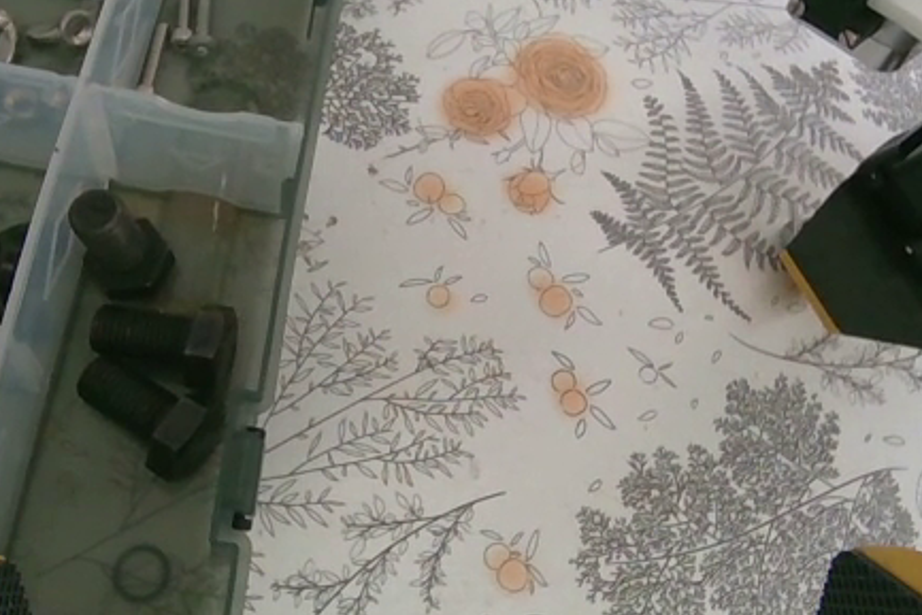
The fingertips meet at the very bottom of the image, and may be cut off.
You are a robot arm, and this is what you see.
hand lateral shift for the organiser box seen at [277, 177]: left: 4 centimeters
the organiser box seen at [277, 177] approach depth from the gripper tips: 18 centimeters
